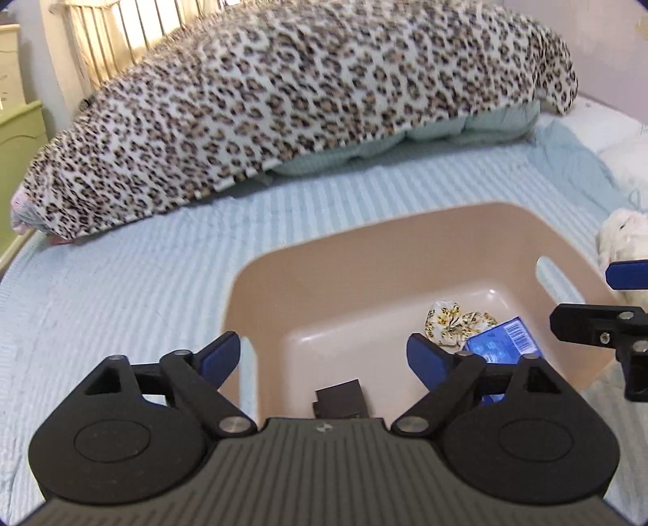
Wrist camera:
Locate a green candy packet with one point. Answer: I don't see a green candy packet.
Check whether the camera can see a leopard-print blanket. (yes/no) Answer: yes
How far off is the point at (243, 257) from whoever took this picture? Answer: Around 17.0 in.
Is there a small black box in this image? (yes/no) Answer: yes
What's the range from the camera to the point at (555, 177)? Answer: I'd estimate 18.4 in.
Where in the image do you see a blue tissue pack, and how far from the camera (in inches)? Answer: (502, 343), 9.0 in
